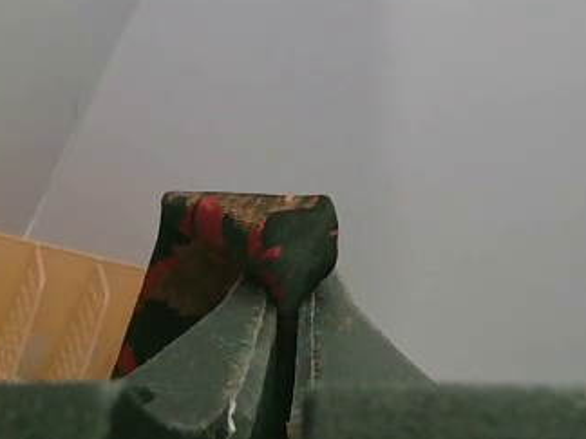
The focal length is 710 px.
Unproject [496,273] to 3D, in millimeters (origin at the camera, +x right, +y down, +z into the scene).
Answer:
(254, 67, 878)

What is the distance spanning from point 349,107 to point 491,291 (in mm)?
294

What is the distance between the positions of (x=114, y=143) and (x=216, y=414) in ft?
3.32

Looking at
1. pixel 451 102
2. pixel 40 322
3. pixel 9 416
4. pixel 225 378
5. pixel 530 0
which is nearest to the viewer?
pixel 9 416

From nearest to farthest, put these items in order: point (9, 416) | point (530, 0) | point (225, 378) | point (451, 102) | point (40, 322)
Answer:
point (9, 416) → point (225, 378) → point (530, 0) → point (451, 102) → point (40, 322)

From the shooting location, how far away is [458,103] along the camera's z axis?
0.86m

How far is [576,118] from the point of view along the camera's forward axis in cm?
81.4

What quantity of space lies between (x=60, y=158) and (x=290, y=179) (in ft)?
1.20

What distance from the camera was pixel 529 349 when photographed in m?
0.88

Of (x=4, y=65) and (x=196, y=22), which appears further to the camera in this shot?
(x=196, y=22)

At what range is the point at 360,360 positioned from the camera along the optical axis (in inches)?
3.43

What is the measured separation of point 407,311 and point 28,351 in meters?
0.50

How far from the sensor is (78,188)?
42.15 inches

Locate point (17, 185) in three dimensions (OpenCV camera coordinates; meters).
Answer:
(-0.389, -0.050, 1.019)

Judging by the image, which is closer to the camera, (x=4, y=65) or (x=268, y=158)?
(x=4, y=65)

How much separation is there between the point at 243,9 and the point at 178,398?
0.92m

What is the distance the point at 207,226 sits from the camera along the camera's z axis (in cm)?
13.0

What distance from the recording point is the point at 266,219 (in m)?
0.12

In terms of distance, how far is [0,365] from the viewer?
0.91m

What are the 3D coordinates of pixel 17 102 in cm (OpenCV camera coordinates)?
(-35.0, -15.1, 90.9)

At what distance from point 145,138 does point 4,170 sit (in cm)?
19.2

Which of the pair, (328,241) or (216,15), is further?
(216,15)

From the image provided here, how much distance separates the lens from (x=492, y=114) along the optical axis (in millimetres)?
848
